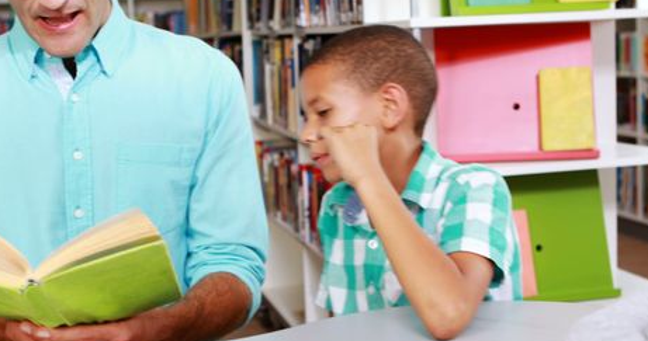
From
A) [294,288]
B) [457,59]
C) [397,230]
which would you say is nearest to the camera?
[397,230]

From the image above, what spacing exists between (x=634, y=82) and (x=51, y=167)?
4.69m

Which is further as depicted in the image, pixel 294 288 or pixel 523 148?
pixel 294 288

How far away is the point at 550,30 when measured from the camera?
2257 mm

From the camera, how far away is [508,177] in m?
2.29

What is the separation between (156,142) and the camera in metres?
1.41

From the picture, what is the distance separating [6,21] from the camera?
275 inches

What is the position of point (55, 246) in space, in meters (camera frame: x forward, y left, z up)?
(1.38, 0.39, -0.11)

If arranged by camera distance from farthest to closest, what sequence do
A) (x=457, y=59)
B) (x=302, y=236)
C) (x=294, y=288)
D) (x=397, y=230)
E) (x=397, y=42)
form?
(x=294, y=288) > (x=302, y=236) > (x=457, y=59) > (x=397, y=42) > (x=397, y=230)

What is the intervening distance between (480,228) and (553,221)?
105cm

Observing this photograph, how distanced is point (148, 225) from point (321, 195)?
83.2 inches

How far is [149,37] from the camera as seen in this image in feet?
4.81

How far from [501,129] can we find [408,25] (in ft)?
1.25

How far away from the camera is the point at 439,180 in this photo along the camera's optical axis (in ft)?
4.79

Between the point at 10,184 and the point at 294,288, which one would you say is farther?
the point at 294,288

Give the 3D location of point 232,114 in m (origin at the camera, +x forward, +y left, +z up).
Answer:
(1.45, 0.14, 0.09)

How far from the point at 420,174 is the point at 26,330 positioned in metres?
0.66

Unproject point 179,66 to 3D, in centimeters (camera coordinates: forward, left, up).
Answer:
(144, 22, 16)

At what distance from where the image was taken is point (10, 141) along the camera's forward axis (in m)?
1.37

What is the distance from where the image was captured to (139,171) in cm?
140

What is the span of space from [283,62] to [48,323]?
245 centimetres

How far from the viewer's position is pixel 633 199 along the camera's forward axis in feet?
17.7

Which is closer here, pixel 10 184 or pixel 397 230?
pixel 397 230
